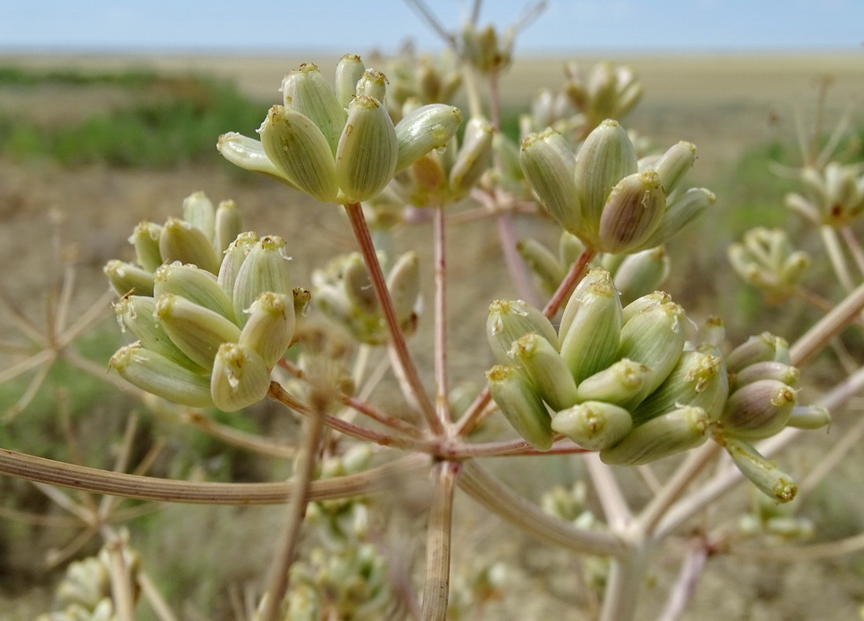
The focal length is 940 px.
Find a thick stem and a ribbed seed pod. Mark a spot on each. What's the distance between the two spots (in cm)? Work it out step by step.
Thick stem: pixel (392, 317), depth ≈ 8.9 cm
Ribbed seed pod: pixel (591, 326), depth ≈ 7.7 cm
Difference across the image ≈ 1.7 cm
Depth difference = 8.9 - 7.7 = 1.2 cm
Straight-line distance = √(difference across the image² + depth difference²) = √(1.7² + 1.2²) = 2.1 cm
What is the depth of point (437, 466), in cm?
9.0
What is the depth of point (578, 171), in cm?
9.0
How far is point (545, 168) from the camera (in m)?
0.090
